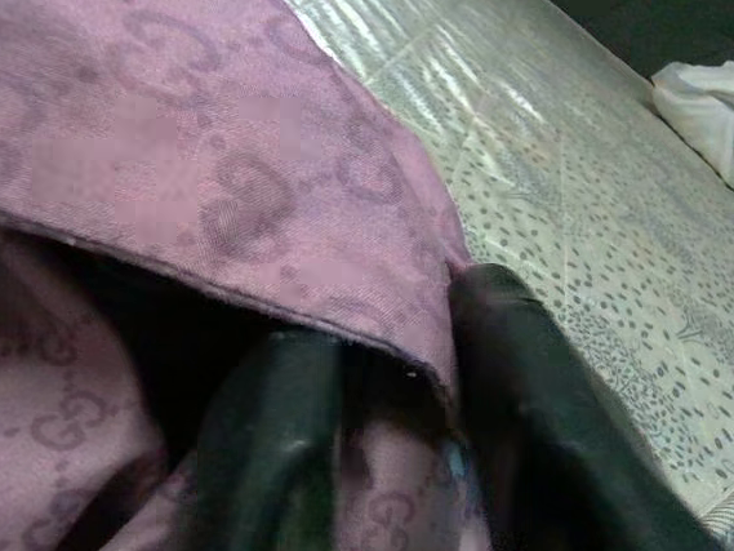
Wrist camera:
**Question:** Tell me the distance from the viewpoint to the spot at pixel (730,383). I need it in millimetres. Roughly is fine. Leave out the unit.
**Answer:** 364

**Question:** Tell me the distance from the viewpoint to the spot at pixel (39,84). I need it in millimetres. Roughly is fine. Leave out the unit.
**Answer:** 66

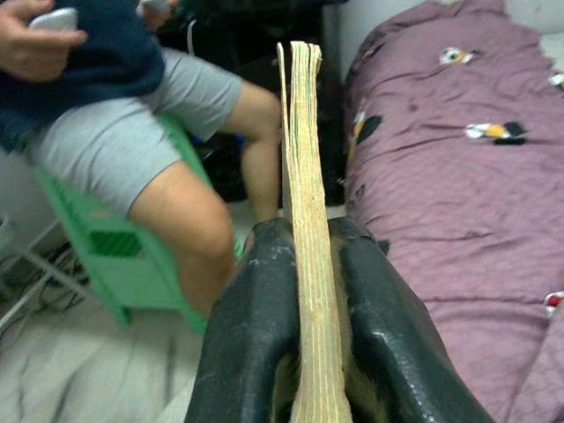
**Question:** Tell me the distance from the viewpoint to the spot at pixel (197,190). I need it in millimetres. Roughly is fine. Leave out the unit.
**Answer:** 596

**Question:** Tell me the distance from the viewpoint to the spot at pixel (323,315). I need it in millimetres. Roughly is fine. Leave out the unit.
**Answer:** 69

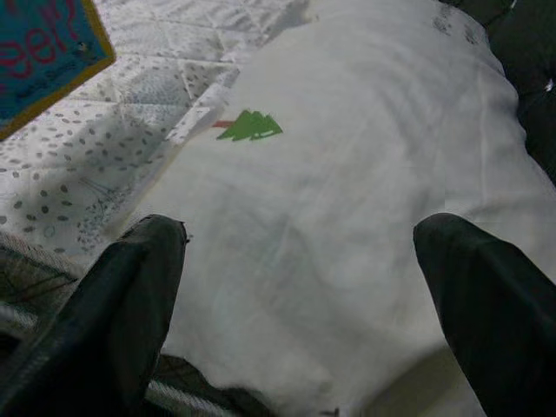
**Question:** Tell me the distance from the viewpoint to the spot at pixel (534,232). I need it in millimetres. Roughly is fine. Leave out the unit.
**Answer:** 227

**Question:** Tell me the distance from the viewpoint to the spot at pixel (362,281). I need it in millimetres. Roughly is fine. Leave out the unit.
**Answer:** 207

